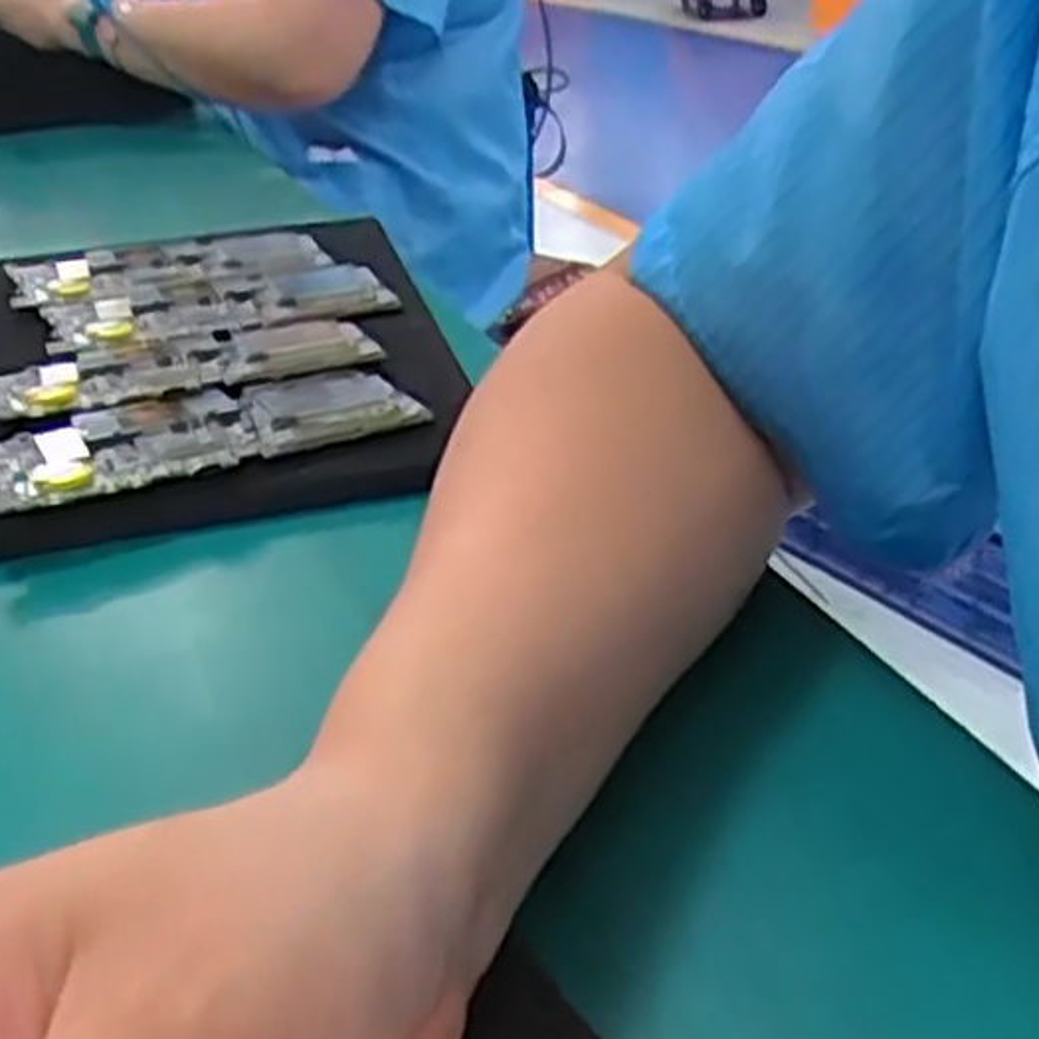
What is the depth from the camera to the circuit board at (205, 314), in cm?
59.6
